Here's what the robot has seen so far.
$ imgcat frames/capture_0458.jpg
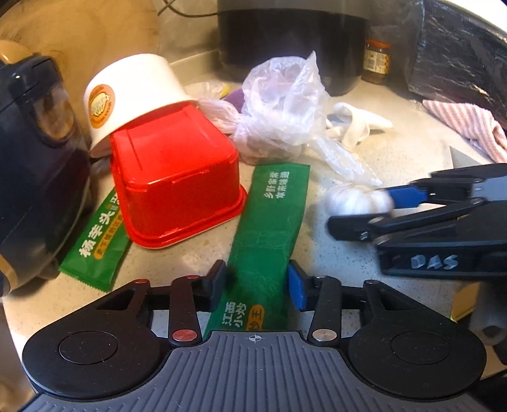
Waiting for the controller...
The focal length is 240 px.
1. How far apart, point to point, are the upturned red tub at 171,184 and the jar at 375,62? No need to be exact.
About 574 mm apart.
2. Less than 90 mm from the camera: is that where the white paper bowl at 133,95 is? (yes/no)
no
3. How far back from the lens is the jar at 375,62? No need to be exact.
It's 448 mm away.
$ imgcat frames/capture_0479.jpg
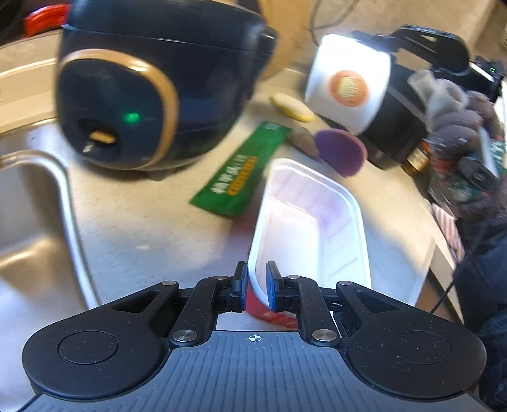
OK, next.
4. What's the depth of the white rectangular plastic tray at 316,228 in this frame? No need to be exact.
That's 256 mm.
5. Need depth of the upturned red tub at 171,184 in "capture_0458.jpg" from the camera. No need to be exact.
Maybe 156 mm.
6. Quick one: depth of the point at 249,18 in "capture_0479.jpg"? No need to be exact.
The point at 249,18 in "capture_0479.jpg" sits about 139 mm away.
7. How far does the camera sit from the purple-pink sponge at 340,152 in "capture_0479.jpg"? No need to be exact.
It's roughly 399 mm from the lens.
